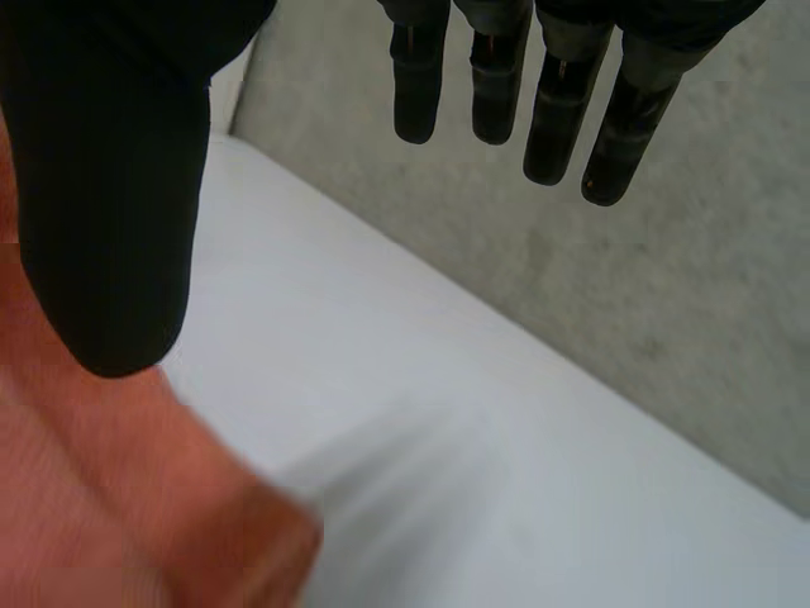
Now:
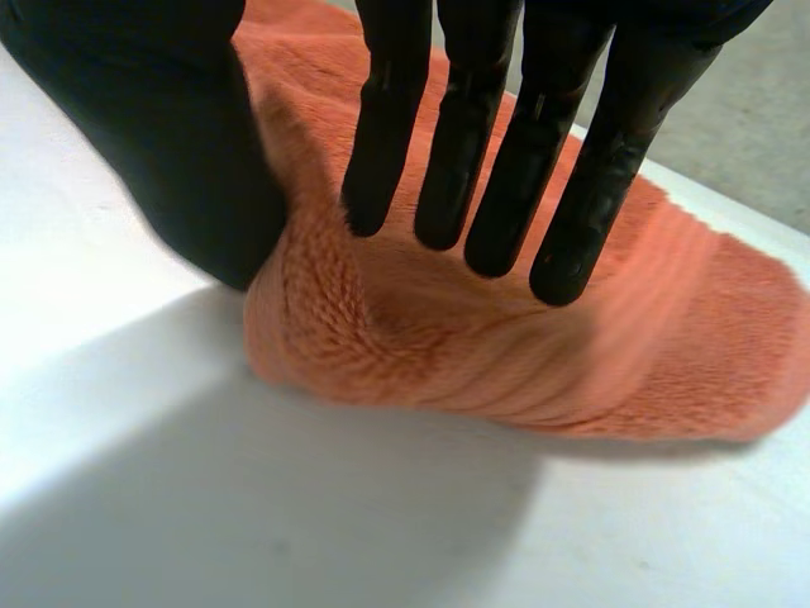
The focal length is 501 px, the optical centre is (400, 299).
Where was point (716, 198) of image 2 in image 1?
[698, 460]
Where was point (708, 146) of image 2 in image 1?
[690, 404]
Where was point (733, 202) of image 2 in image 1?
[714, 464]
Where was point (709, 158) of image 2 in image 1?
[691, 416]
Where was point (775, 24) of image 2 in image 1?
[749, 312]
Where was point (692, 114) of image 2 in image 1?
[676, 373]
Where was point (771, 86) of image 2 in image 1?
[748, 365]
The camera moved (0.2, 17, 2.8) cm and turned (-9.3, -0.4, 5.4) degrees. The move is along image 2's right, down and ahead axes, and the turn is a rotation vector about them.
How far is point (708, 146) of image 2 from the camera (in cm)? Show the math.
In image 1: (690, 404)
Lens distortion: small
Without the rotation = (690, 404) rotated by (9.3, 0.4, -5.4) degrees = (695, 294)
Shift in y = 294 - 146 = 148 px
Pixels from centre = 294 - 299 = -5 px
Depth = (focal length * move down - pixels from centre * move ahead) / shift = (501 * 17 - (-5) * 2.8) / 148 = (8517 - (-14)) / 148 = 8531 / 148 = 57.6 cm
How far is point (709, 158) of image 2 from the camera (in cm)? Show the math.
In image 1: (691, 416)
Lens distortion: small
Without the rotation = (691, 416) rotated by (9.3, 0.4, -5.4) degrees = (696, 306)
Shift in y = 306 - 158 = 148 px
Pixels from centre = 306 - 299 = 7 px
Depth = (focal length * move down - pixels from centre * move ahead) / shift = (501 * 17 - 7 * 2.8) / 148 = (8517 - 19.6) / 148 = 8497.4 / 148 = 57.4 cm
